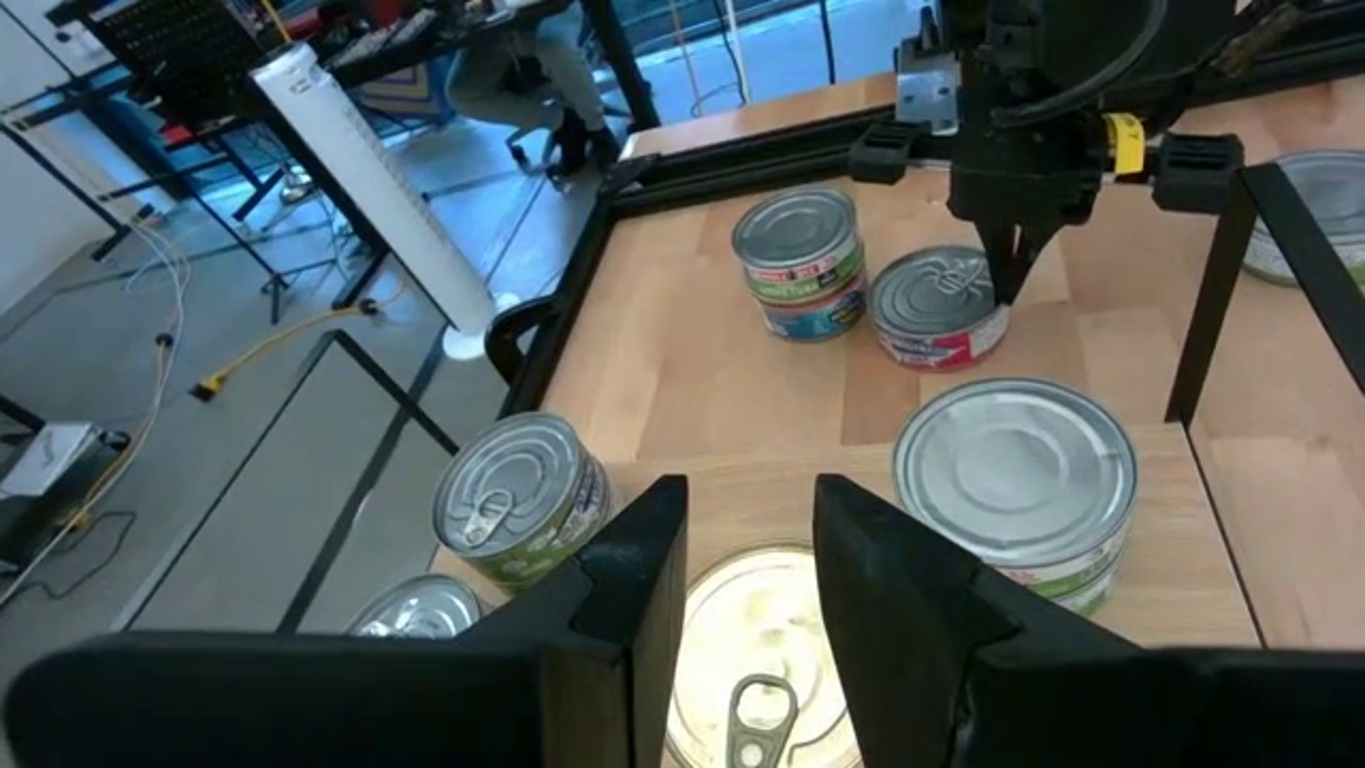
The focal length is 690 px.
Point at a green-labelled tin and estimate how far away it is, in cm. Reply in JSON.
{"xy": [523, 493], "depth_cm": 34.3}
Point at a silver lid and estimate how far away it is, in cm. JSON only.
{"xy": [1016, 461], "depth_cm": 26.2}
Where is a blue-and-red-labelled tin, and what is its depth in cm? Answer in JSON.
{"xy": [817, 321], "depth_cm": 47.6}
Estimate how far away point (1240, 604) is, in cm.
26.0
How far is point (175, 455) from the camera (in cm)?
238.0
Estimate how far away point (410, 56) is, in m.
1.87
